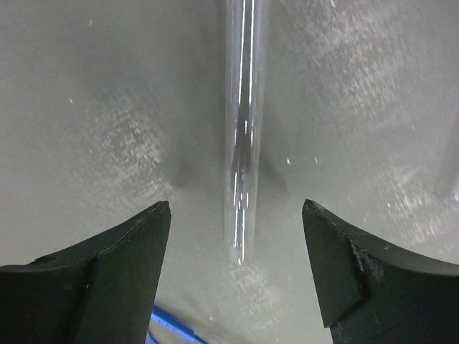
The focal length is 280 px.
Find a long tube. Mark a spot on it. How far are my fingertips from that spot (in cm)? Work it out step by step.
Where the fingertips would meet: pixel (235, 208), depth ~ 14.9 cm
Long tube: pixel (246, 14), depth ~ 12.5 cm
Ahead = object depth - fingertip depth = 12.5 - 14.9 = -2.4 cm
Right of the fingertips ~ 0.5 cm
Down from the fingertips ~ -9.0 cm
Total distance = sqrt(ahead**2 + right**2 + down**2) = sqrt((-2.4)**2 + 0.5**2 + (-9.0)**2) = 9.3 cm
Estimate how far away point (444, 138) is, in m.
0.155
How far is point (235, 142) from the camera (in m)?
0.152
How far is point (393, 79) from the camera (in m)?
0.139
